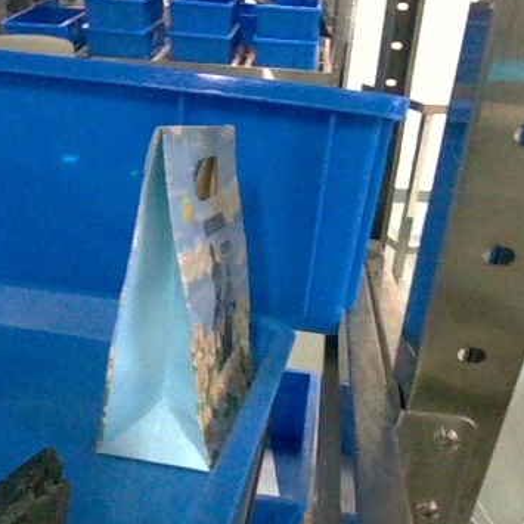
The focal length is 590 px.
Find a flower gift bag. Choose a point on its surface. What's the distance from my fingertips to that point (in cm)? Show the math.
Where the fingertips would meet: pixel (307, 471), depth ≈ 10.1 cm
Flower gift bag: pixel (180, 368), depth ≈ 27.1 cm
Ahead = object depth − fingertip depth = 27.1 − 10.1 = 17.0 cm
Right of the fingertips ≈ -4.3 cm
Down from the fingertips ≈ -0.9 cm
Straight-line distance = √(ahead² + right² + down²) = √(17.0² + (-4.3)² + (-0.9)²) = 17.6 cm
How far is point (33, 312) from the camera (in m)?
0.431
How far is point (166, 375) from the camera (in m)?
0.282
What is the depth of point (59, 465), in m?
0.097
